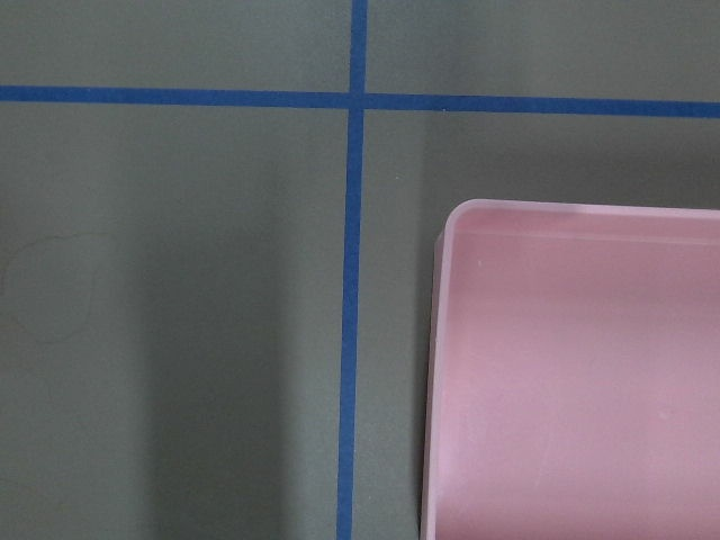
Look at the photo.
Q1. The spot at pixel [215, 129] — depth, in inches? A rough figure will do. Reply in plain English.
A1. The spot at pixel [215, 129] lies at roughly 13 in from the camera.

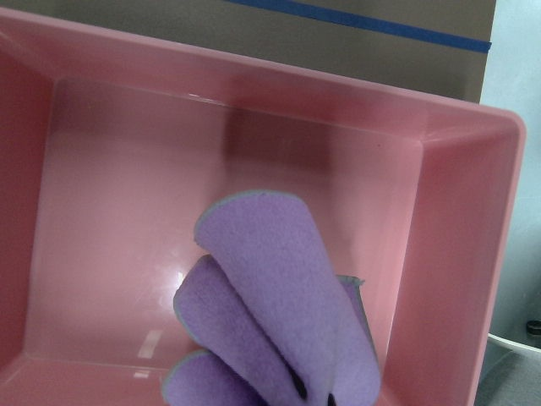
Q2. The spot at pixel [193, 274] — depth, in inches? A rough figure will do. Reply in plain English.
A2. The spot at pixel [193, 274] lies at roughly 6 in from the camera.

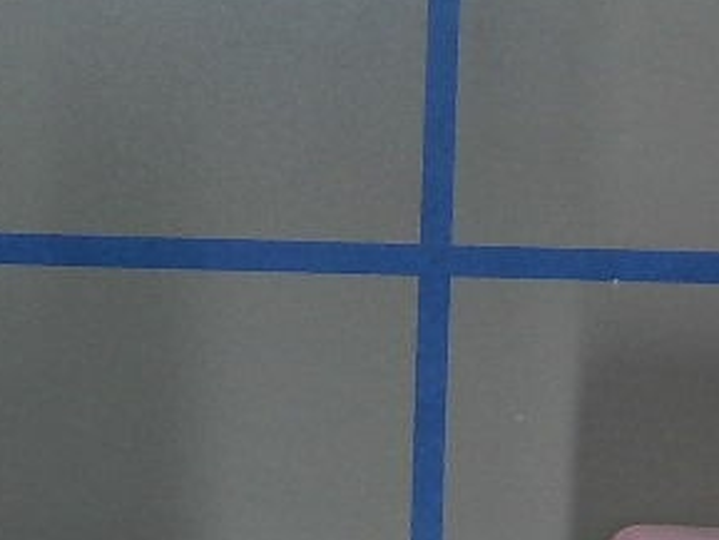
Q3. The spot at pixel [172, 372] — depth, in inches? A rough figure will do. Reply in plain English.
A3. The spot at pixel [172, 372] lies at roughly 14 in from the camera.

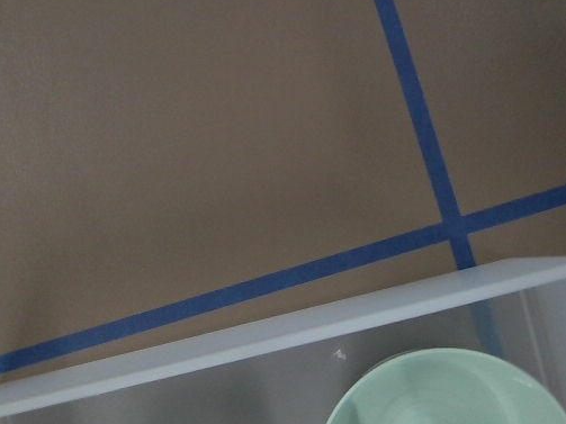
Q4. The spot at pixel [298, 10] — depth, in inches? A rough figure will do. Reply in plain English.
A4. The spot at pixel [298, 10] lies at roughly 11 in from the camera.

